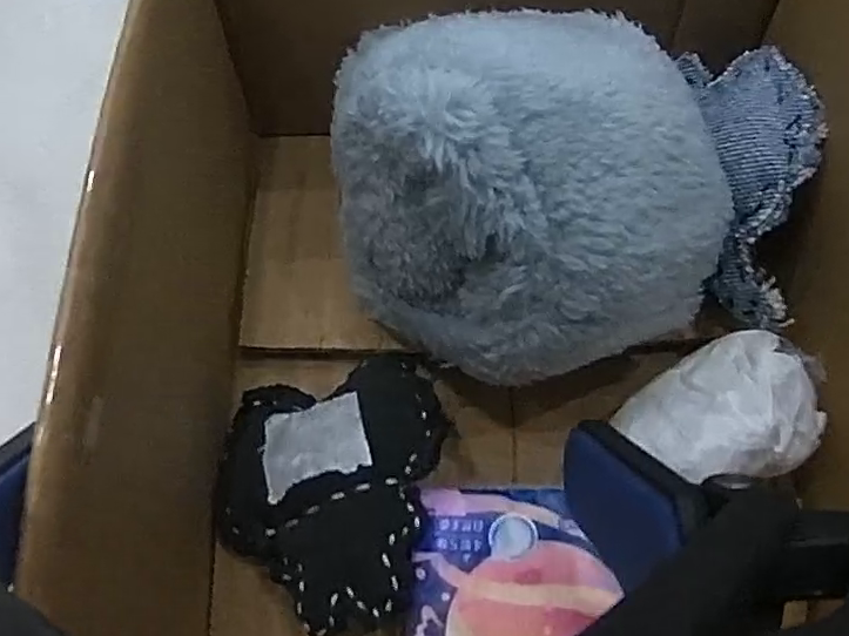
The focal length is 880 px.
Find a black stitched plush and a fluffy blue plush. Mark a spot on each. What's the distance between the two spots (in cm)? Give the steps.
Black stitched plush: at (332, 498), depth ≈ 17.3 cm
Fluffy blue plush: at (519, 205), depth ≈ 15.6 cm
Difference in the image plane ≈ 6.8 cm
Depth difference = 17.3 − 15.6 = 1.7 cm
Straight-line distance = √(difference in the image plane² + depth difference²) = √(6.8² + 1.7²) = 7.0 cm
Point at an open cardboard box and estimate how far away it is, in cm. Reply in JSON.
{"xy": [145, 170], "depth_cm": 16.1}
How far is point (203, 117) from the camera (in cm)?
20.0
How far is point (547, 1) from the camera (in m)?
0.204
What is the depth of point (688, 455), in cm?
15.7
